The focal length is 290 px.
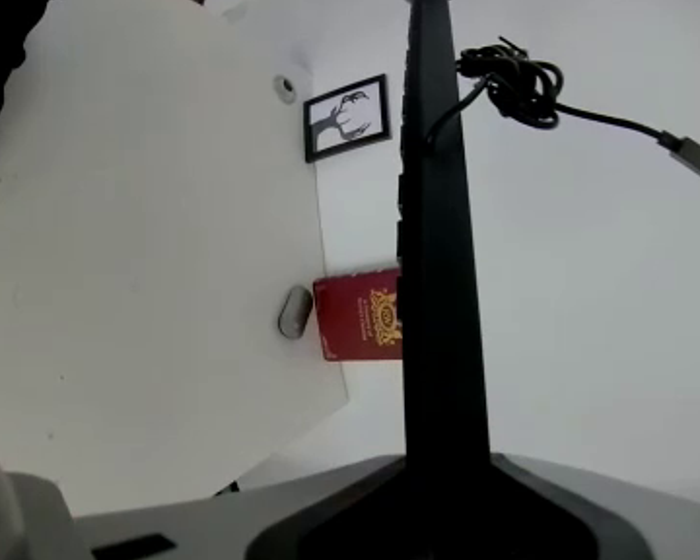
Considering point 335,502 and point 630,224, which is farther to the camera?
point 630,224

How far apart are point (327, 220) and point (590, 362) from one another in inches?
23.94

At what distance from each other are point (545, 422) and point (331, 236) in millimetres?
591

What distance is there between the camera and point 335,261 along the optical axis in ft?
2.209

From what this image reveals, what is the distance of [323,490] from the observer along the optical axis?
7.5 cm

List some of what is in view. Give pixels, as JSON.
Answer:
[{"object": "cable", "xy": [613, 125]}]

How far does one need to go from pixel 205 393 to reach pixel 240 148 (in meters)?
0.402

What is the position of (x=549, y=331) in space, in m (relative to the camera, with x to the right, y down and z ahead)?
(0.333, 0.085, 0.414)

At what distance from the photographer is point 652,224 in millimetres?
301

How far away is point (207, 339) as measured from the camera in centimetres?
44.6

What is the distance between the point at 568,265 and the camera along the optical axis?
15.40 inches

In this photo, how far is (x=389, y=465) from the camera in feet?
0.296

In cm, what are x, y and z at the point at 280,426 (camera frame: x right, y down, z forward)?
(-13.8, 25.9, 51.8)

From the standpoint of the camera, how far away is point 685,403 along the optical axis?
25.6 cm

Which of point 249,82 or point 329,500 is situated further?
point 249,82

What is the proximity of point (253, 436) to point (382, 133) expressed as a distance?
0.601 meters

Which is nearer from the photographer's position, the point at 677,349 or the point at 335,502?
the point at 335,502

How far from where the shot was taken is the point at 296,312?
582 millimetres
